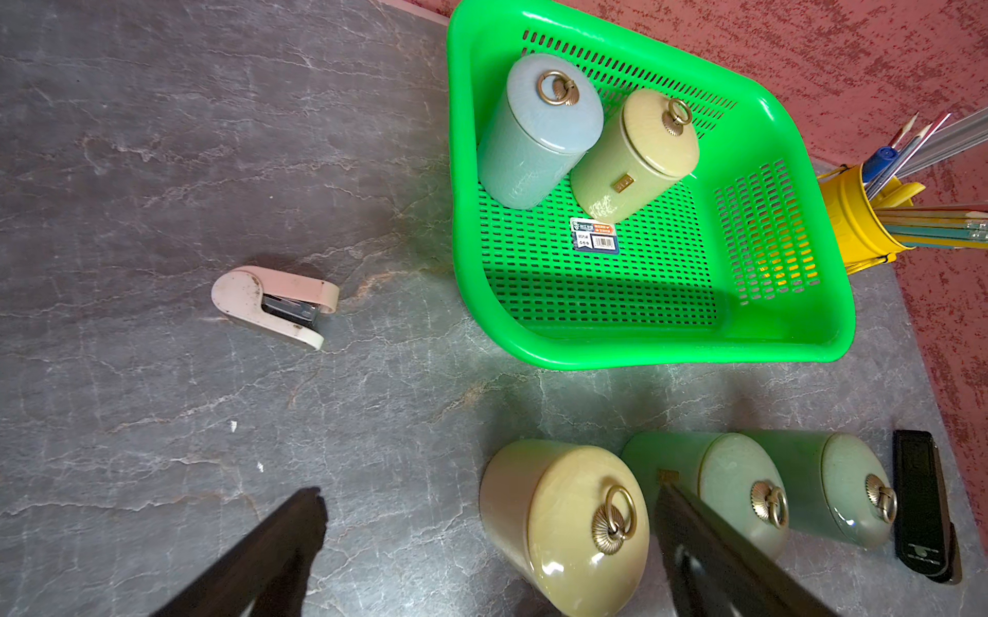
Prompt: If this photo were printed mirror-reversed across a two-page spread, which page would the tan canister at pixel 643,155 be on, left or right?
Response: Left

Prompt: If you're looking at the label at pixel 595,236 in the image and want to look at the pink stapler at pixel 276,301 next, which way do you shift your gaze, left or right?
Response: Left

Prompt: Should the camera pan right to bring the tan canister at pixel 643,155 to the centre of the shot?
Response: Yes

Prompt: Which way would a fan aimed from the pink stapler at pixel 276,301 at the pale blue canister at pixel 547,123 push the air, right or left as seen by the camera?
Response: Right

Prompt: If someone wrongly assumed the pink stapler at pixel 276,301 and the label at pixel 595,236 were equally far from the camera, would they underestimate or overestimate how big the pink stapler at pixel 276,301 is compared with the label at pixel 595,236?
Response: Overestimate

